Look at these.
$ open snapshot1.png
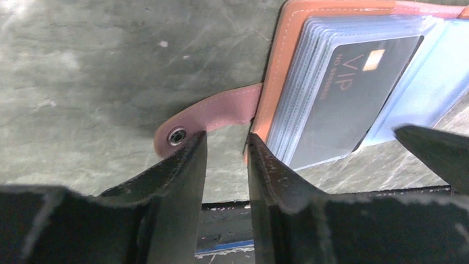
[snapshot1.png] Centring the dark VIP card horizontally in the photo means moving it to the left.
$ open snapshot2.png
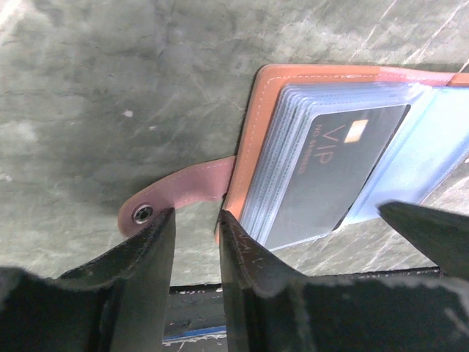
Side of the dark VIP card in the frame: right.
